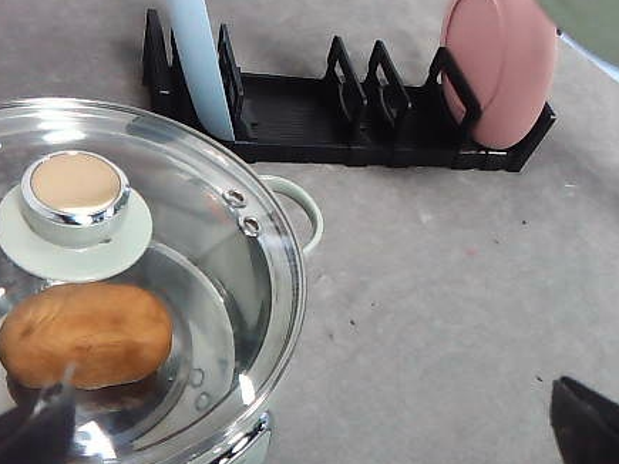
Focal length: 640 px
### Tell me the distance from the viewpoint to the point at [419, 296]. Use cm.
From the lens, the point at [419, 296] is about 57.1 cm away.

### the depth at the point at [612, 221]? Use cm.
Looking through the camera, the point at [612, 221] is about 72.0 cm away.

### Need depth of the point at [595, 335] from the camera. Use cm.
In this image, the depth of the point at [595, 335] is roughly 59.7 cm.

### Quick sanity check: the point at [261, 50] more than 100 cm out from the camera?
no

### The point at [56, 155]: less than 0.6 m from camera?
yes

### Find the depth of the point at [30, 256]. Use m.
In this image, the depth of the point at [30, 256] is roughly 0.300 m.

